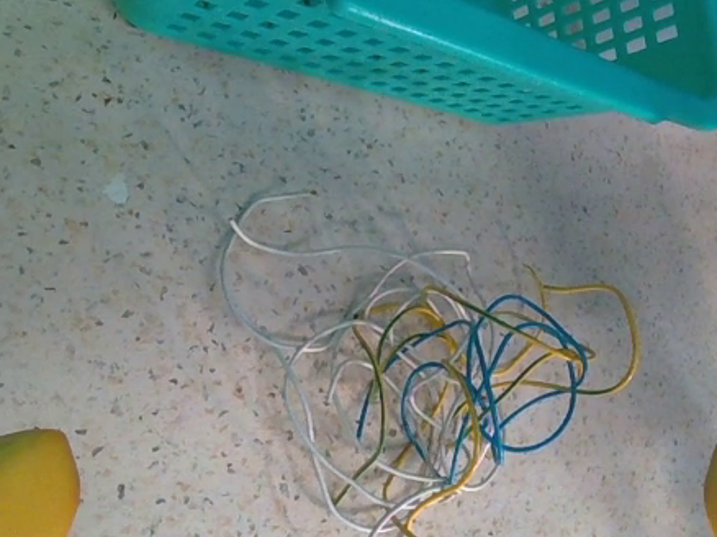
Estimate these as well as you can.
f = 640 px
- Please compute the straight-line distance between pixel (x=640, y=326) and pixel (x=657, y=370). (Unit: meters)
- 0.028 meters
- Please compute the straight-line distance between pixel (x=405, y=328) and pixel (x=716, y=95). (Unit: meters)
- 0.157 meters
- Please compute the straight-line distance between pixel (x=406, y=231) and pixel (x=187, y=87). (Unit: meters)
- 0.109 meters
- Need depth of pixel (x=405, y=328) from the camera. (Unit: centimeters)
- 27.0 centimeters
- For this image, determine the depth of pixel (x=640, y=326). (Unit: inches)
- 14.5 inches
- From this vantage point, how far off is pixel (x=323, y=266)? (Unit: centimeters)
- 25.3 centimeters
